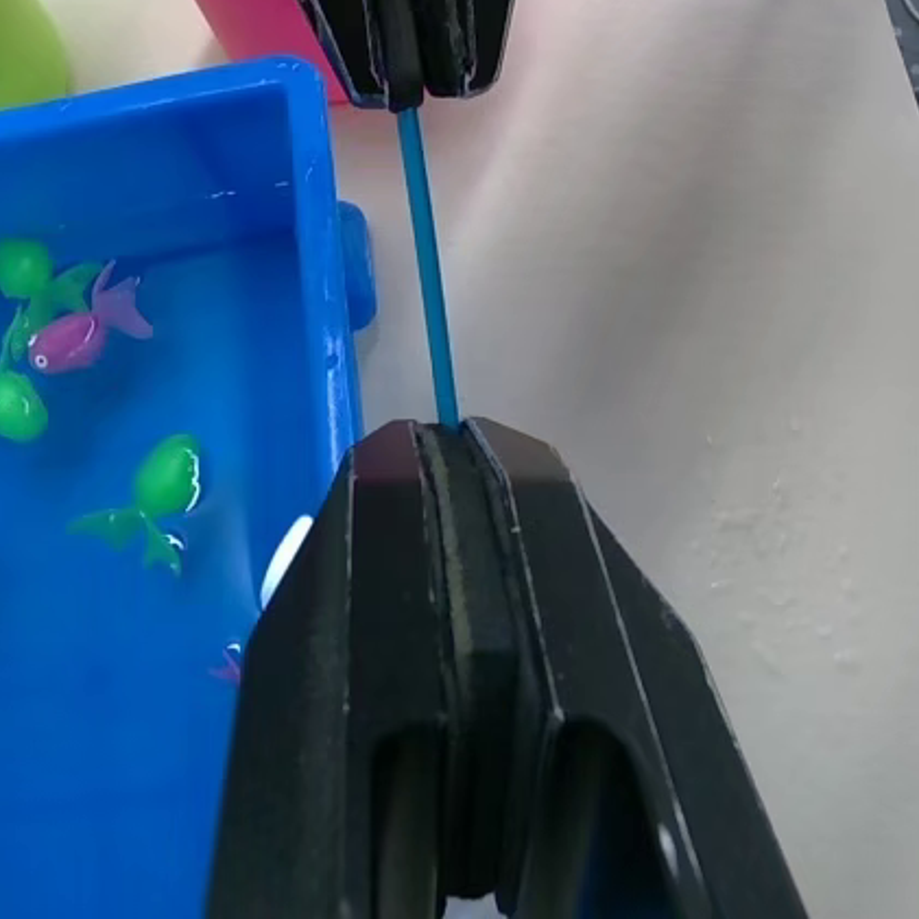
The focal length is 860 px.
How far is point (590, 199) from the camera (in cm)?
28.5
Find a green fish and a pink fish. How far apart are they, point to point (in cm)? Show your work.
Green fish: pixel (166, 476), depth ≈ 23.7 cm
Pink fish: pixel (70, 341), depth ≈ 25.1 cm
Difference in the image plane ≈ 5.0 cm
Depth difference = 25.1 - 23.7 = 1.4 cm
Straight-line distance = √(difference in the image plane² + depth difference²) = √(5.0² + 1.4²) = 5.2 cm
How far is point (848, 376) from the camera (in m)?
0.256
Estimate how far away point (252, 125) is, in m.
0.220
